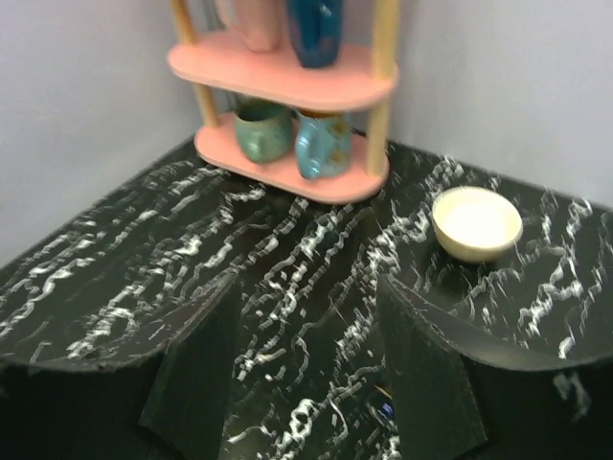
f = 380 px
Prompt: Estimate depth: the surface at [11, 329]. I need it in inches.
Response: ~20.4 inches

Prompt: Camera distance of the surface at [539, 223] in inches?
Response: ~22.6 inches

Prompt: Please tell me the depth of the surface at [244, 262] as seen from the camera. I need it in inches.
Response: ~22.4 inches

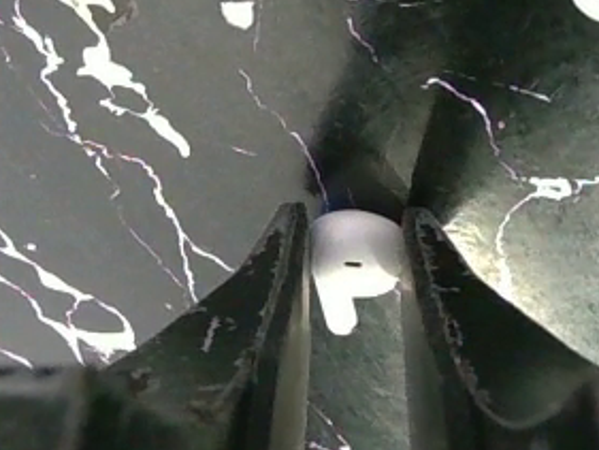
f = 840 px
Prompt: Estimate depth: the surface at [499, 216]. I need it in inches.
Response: ~5.6 inches

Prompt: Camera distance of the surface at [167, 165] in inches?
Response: ~6.3 inches

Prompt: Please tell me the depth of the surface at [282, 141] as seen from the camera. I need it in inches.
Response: ~5.8 inches

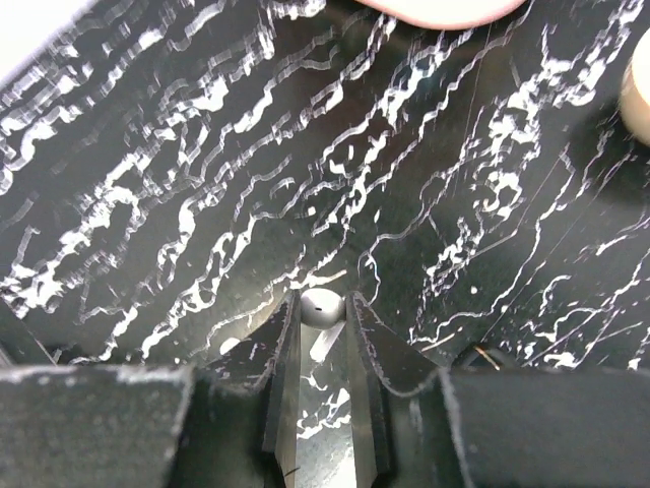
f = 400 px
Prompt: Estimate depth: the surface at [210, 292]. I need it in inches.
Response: ~14.0 inches

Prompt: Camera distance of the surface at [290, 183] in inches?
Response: ~14.8 inches

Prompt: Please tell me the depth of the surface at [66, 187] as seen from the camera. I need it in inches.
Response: ~16.3 inches

